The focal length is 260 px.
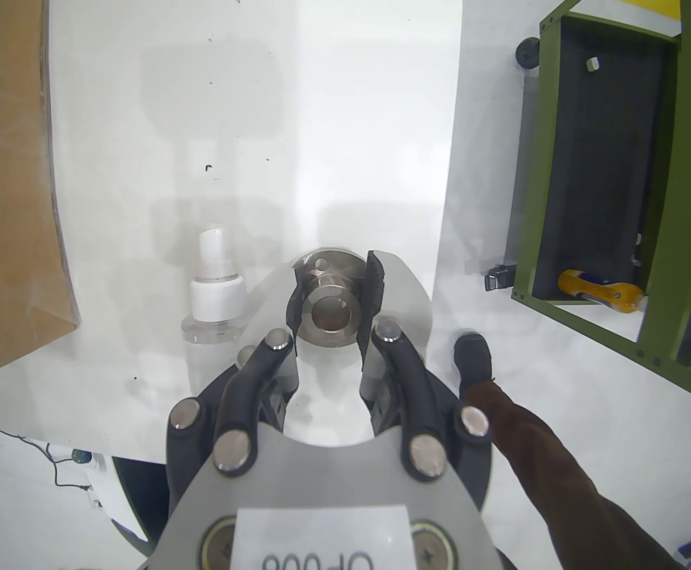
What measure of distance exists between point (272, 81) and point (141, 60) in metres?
0.079

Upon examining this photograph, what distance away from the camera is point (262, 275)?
0.529 ft

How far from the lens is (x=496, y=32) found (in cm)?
61.5

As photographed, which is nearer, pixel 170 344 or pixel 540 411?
pixel 170 344

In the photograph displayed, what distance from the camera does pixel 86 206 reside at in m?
0.152

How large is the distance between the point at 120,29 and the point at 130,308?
0.563 feet

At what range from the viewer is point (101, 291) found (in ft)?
0.537

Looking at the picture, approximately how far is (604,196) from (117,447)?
1.010 meters

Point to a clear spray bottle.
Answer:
[215,293]

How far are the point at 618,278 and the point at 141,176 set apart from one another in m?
1.014

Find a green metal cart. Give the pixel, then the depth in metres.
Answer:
(594,179), 0.593 metres

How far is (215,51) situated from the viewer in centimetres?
13.6

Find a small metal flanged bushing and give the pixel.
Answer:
[327,311]

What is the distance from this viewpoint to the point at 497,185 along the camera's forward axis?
70.0cm

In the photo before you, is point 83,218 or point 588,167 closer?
point 83,218

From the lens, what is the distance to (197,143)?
14.5cm

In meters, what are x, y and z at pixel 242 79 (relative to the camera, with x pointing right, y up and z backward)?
(-0.054, 0.113, -0.138)

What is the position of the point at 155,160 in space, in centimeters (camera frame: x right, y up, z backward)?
(-10.8, 7.1, -14.7)

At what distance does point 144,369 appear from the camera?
0.176 m

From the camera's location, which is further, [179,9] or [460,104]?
[460,104]
